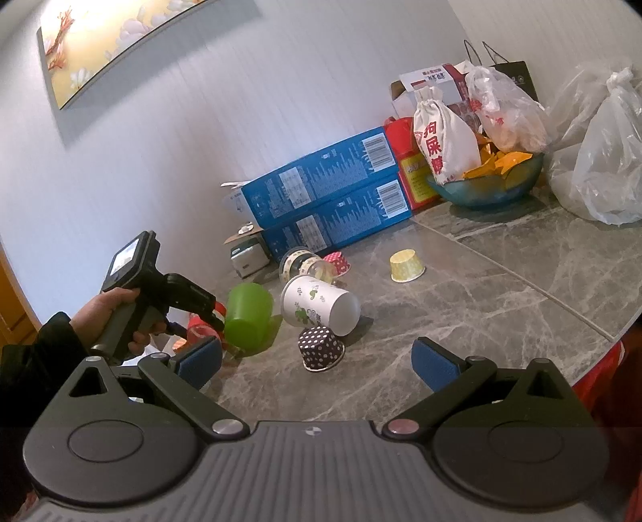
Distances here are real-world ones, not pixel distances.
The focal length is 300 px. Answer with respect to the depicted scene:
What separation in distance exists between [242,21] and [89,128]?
1.993 ft

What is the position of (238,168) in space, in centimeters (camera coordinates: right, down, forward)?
(-22.6, -28.5, 81.3)

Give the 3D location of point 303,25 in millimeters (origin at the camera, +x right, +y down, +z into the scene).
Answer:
(-40, -723, 681)

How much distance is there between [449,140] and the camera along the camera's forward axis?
44.5 cm

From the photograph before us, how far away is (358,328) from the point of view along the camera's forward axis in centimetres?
34.9

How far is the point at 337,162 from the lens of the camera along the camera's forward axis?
57.2cm

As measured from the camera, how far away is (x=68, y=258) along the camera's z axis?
32.99 inches

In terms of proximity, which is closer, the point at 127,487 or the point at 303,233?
the point at 127,487

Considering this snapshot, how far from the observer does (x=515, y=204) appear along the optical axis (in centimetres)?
43.3

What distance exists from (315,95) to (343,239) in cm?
45.9

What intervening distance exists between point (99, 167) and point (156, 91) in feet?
1.022

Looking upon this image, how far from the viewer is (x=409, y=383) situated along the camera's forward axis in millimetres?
238

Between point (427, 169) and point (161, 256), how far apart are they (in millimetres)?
810

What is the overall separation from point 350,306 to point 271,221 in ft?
1.072

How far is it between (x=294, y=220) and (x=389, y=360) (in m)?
0.398

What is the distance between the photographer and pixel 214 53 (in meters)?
0.688

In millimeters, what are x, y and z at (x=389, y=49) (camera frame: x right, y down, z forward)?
(221, -665, 722)

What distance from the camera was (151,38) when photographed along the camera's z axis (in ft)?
2.072

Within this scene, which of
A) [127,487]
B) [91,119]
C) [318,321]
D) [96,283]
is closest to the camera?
[127,487]

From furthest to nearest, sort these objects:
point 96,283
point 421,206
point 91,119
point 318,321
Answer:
point 96,283
point 91,119
point 421,206
point 318,321

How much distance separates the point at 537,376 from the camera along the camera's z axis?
0.223ft

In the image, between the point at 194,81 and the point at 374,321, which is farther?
the point at 194,81

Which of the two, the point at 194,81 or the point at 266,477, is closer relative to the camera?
the point at 266,477
